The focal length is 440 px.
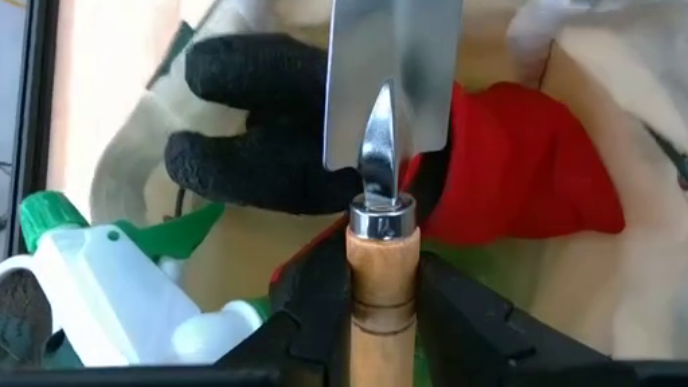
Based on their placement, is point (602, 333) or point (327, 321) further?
point (602, 333)

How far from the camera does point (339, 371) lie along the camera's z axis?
2.75 inches

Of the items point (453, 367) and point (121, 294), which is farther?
point (121, 294)

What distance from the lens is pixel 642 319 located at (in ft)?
0.601

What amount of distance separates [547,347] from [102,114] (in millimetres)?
392

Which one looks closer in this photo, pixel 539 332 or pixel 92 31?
pixel 539 332

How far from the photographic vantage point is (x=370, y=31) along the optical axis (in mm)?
86

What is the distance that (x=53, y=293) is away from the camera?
125mm

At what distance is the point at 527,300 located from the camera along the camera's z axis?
0.679 ft

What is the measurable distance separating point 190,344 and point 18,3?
2.826 meters

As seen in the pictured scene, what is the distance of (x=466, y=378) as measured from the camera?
7.1 centimetres

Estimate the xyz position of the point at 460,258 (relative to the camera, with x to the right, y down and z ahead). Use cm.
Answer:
(5.9, 3.3, 22.1)

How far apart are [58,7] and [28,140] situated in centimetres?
14.4

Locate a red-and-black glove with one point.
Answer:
[305, 135]

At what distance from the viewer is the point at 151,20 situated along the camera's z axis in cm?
36.2

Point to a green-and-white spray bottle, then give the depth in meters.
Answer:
(105,303), 0.118 meters

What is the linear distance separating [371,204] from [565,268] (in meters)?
0.150

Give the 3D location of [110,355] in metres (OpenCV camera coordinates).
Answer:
(-0.062, 0.043, 0.113)

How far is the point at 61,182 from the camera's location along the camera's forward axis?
36.9 cm

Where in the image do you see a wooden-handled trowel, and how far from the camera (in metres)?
(390, 94), 0.088 metres
